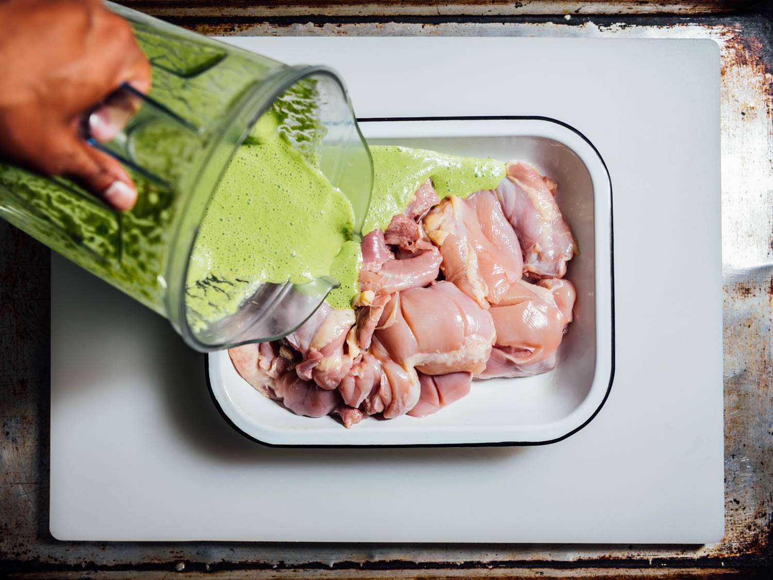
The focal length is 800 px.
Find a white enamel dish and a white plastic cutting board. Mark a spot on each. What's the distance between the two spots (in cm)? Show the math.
White enamel dish: at (491, 396), depth ≈ 56.2 cm
White plastic cutting board: at (440, 493), depth ≈ 56.9 cm
Offset across the image ≈ 7.8 cm
Depth offset = 56.9 - 56.2 = 0.7 cm
Straight-line distance = sqrt(offset across the image^2 + depth offset^2) = sqrt(7.8^2 + 0.7^2) = 7.8 cm
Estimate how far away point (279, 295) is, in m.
0.481
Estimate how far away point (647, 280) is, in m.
0.577
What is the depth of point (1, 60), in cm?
33.5
